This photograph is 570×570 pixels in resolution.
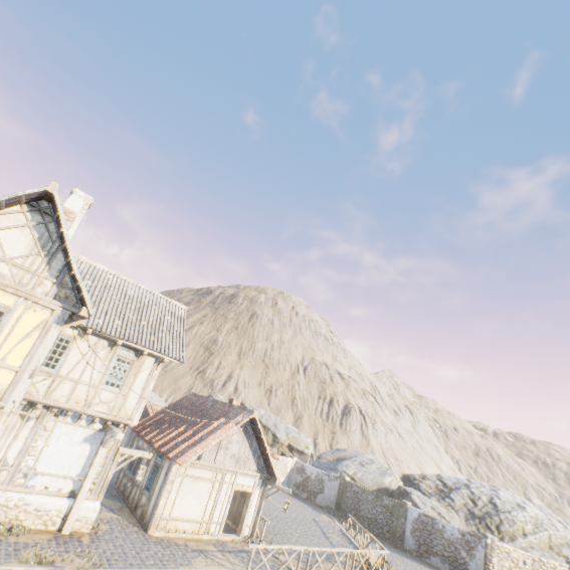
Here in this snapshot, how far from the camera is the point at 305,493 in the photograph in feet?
107

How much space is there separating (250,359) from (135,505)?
57.6 m

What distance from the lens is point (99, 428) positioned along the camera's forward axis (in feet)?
42.1

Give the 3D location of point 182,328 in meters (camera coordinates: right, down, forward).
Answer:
(-5.28, 2.26, 16.22)

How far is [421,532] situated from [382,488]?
699cm

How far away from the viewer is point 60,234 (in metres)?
9.40

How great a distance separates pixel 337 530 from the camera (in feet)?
79.8

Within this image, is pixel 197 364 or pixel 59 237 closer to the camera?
pixel 59 237

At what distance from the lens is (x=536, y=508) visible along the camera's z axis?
33.5m

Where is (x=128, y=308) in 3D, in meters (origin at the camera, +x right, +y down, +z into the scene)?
(-7.21, 1.10, 14.42)

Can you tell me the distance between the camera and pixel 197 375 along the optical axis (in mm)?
61999

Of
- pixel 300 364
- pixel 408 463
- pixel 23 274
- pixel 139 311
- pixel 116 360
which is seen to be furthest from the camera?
pixel 300 364

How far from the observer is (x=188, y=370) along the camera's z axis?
209 ft

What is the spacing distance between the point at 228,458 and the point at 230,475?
0.88 meters

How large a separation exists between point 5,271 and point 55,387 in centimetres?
512

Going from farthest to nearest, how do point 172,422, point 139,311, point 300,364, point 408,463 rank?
point 300,364 > point 408,463 > point 172,422 > point 139,311

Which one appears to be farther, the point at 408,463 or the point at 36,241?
the point at 408,463

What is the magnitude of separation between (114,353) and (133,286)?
386 centimetres

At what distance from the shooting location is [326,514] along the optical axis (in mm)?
28488

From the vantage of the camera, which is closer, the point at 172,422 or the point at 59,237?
the point at 59,237

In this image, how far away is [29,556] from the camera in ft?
29.6

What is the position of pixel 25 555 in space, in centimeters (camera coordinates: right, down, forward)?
(-780, 814, 922)

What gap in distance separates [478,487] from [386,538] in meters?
14.6
